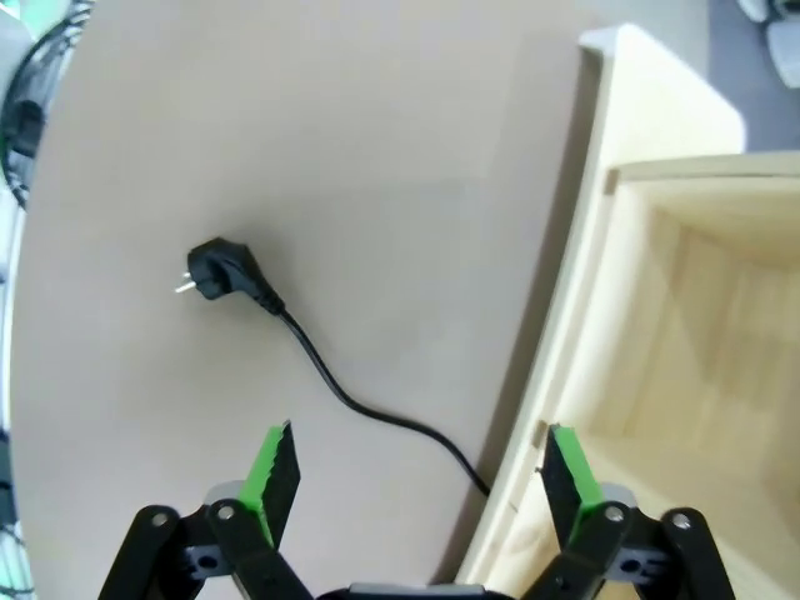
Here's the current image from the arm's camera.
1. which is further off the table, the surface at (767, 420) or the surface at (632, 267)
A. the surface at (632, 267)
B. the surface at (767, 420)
B
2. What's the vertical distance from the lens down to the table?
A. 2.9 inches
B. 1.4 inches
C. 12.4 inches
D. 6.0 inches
C
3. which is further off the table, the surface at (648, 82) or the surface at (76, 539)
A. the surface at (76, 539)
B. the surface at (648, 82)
B
